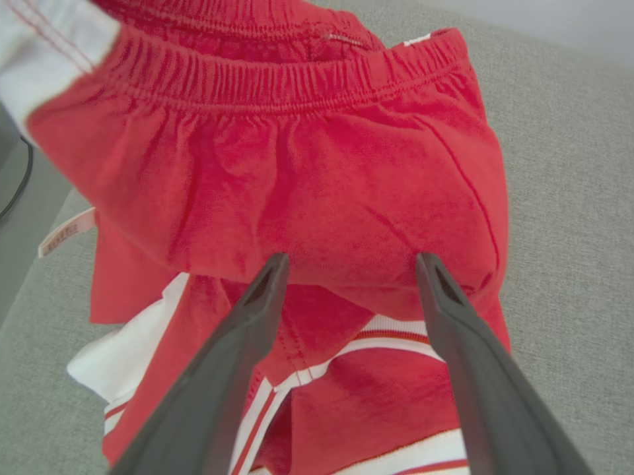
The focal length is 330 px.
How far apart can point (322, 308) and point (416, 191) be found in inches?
2.42

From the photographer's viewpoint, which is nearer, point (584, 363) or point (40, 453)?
point (584, 363)

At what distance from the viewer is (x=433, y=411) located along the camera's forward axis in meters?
0.136

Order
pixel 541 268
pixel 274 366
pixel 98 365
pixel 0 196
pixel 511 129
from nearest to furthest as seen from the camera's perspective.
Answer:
pixel 274 366, pixel 98 365, pixel 541 268, pixel 511 129, pixel 0 196

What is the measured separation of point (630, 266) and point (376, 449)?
185 millimetres

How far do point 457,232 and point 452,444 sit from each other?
3.68 inches

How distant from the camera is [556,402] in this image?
0.162 meters

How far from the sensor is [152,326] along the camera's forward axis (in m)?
0.157

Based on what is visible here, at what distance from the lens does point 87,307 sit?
0.200 m

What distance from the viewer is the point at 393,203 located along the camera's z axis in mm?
109

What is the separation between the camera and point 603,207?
7.32 inches

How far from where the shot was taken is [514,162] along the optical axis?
19.7cm

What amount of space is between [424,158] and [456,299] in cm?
5.2

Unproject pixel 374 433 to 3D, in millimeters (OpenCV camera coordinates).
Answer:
(24, 84, 138)

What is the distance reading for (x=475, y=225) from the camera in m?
0.107

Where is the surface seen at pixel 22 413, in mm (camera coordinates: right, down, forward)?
(-169, 101, 192)

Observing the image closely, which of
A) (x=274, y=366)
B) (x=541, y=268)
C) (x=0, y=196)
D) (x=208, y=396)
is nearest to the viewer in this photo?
(x=208, y=396)

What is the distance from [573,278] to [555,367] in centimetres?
5.3

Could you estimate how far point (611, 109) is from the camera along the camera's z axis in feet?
0.688

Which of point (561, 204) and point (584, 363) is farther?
point (561, 204)

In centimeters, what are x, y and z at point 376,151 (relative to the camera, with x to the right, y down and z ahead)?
(2.1, -3.0, 11.1)

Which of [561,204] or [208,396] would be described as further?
[561,204]

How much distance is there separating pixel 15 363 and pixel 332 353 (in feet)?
0.644
